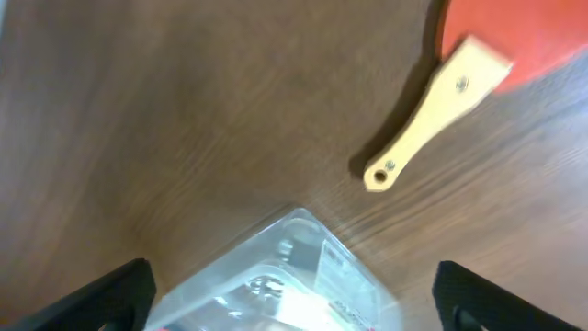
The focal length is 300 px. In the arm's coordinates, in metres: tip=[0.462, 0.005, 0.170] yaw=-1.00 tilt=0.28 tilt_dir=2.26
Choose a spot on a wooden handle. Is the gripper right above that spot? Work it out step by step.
Wooden handle: at (472, 73)
Going straight down, the gripper lands at: (350, 115)
Gap right in the picture ≈ 0.079 m
Gap up in the picture ≈ 0.040 m
Picture right, in the arm's axes = (cos(yaw), sin(yaw)) = (cos(-1.00), sin(-1.00)) = (0.540, -0.841)
Picture up, in the arm's axes = (-sin(yaw), cos(yaw)) = (0.841, 0.540)
Move = gap right * picture right + gap up * picture up = 0.079 * (0.540, -0.841) + 0.040 * (0.841, 0.540) = (0.076, -0.045) m
Goal = tip + move = (0.462, 0.005) + (0.076, -0.045) = (0.538, -0.040) m
Length of the move = sqrt(0.076^2 + (-0.045)^2) = 0.088 m
Lined up (within 0.02 m)? 0.088 >= 0.02, so no
